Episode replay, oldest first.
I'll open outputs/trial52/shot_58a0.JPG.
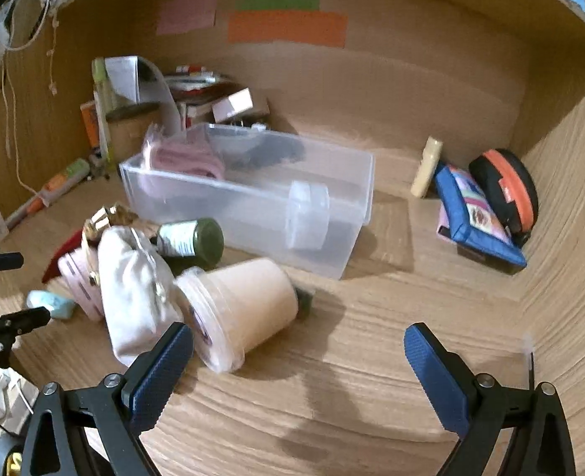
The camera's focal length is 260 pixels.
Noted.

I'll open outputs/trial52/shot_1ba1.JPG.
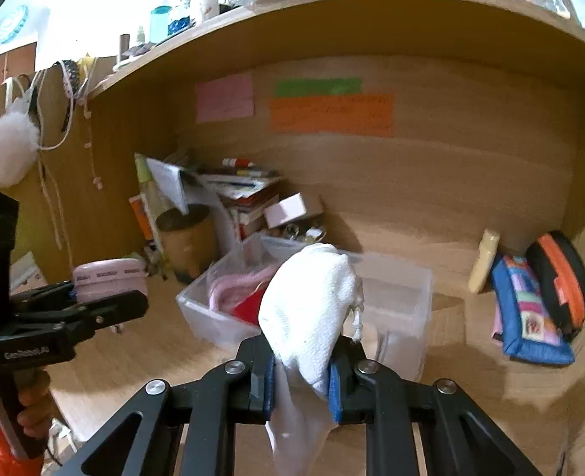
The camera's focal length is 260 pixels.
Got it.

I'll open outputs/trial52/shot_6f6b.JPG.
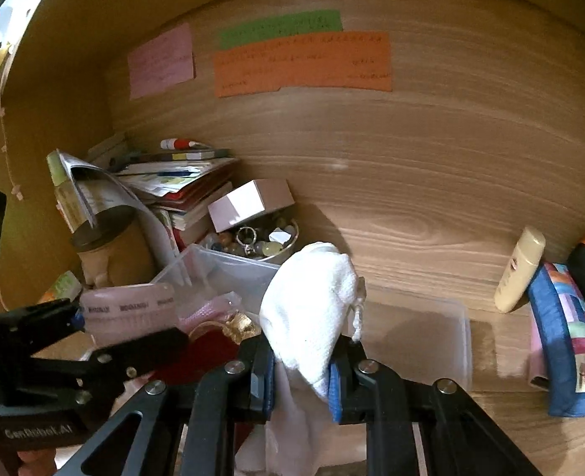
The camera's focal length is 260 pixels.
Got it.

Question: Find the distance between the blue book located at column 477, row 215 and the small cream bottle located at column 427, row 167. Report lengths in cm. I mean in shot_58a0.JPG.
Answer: 12.8

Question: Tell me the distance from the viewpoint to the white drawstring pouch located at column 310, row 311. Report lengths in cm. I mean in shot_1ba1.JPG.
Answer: 8.8

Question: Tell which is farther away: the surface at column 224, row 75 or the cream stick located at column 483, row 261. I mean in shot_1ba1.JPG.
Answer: surface at column 224, row 75

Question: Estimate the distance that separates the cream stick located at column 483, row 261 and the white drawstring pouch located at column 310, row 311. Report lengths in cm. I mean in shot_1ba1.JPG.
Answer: 34.8

